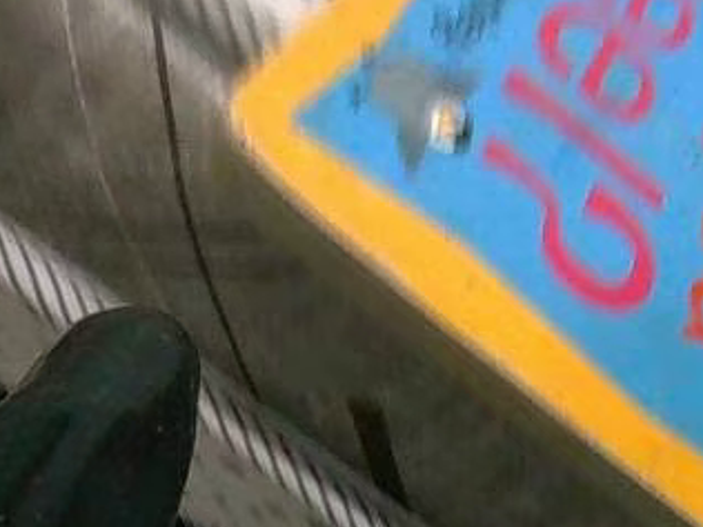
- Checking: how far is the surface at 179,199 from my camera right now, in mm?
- 175 millimetres
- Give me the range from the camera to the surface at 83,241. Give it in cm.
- 19.5 centimetres
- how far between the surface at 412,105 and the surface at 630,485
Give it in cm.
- 7.3 centimetres
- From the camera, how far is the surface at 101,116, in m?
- 0.174 metres
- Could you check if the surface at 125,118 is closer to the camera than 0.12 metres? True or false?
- false
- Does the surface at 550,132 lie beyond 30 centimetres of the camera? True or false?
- false
